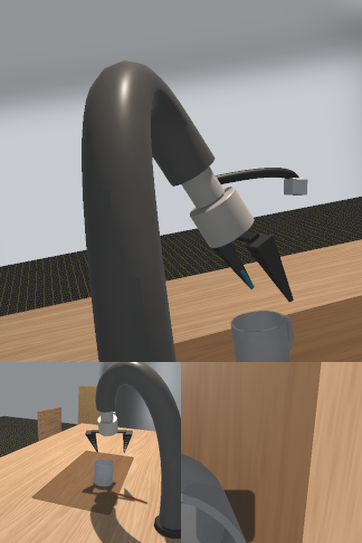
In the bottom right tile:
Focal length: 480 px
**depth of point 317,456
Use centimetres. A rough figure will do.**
27 centimetres

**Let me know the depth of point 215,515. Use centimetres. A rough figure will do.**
17 centimetres

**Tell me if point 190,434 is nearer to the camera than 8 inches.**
Nope

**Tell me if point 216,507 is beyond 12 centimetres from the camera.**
Yep

